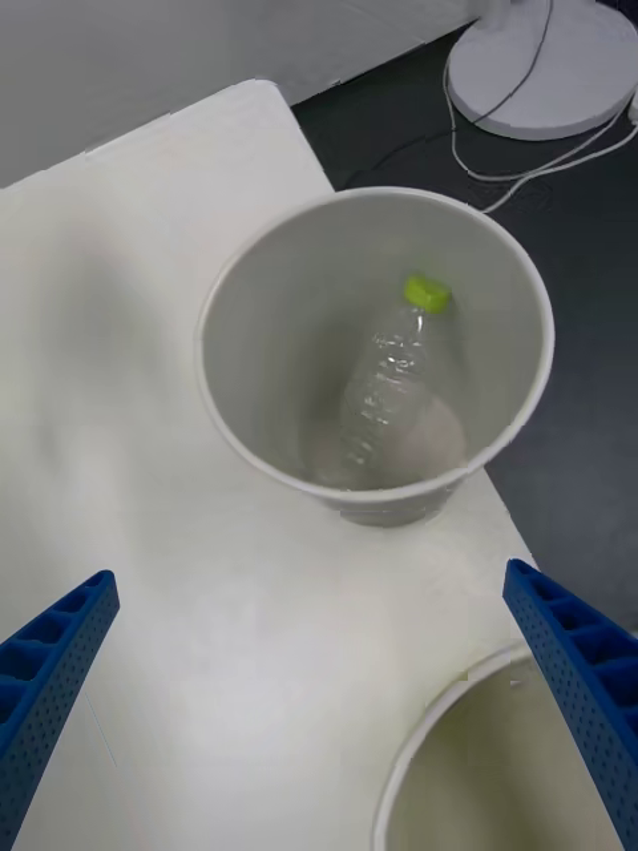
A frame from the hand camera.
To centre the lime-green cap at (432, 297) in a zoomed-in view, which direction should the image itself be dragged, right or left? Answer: left
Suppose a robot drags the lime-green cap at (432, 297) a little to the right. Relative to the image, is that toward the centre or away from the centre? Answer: away from the centre
